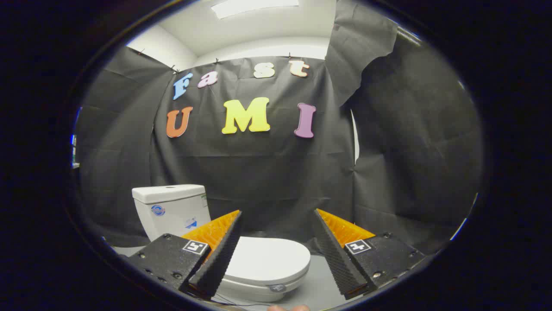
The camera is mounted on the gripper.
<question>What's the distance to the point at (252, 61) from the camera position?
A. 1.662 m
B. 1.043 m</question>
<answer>B. 1.043 m</answer>
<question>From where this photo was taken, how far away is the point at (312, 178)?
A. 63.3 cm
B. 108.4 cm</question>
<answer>B. 108.4 cm</answer>
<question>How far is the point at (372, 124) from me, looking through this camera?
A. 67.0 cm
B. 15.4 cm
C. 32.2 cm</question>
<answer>A. 67.0 cm</answer>
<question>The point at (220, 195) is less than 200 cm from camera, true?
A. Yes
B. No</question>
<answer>A. Yes</answer>
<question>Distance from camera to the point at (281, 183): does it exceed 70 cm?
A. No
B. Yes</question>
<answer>B. Yes</answer>
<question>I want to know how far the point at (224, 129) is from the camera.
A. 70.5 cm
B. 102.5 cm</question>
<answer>B. 102.5 cm</answer>
